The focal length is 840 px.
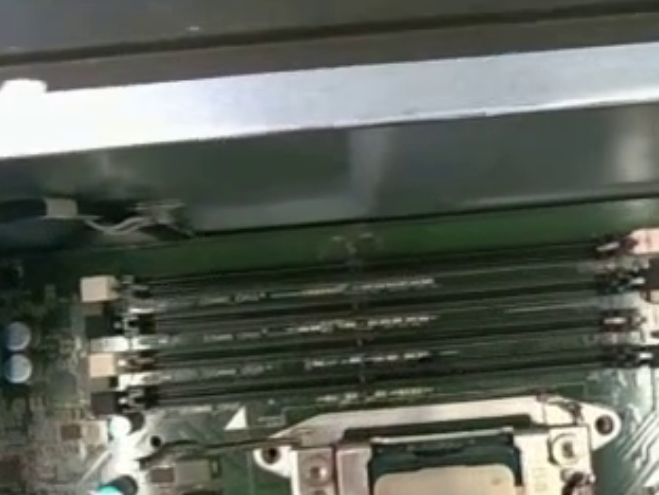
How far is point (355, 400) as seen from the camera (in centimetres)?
23.4

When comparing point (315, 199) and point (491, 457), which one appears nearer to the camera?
point (315, 199)

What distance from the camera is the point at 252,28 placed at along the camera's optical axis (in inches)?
3.55

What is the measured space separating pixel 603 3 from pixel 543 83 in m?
0.01

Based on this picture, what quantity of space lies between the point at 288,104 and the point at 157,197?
112 millimetres

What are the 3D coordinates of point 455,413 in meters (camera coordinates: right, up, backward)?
(0.035, -0.046, -0.232)

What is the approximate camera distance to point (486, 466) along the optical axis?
0.23 meters

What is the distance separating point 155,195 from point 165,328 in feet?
0.17

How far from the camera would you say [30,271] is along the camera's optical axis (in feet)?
0.78

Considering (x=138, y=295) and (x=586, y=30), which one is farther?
(x=138, y=295)

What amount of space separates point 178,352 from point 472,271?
8.5cm

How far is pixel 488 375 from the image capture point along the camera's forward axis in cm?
23.3

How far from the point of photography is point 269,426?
0.23 metres

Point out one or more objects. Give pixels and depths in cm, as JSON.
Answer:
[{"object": "cpu cover", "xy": [429, 443], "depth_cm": 23.0}]

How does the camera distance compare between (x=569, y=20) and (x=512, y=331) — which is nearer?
(x=569, y=20)

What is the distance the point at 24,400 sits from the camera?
0.771 feet

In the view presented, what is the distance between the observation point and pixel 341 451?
0.23 m

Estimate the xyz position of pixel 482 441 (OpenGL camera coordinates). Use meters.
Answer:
(0.042, -0.053, -0.229)
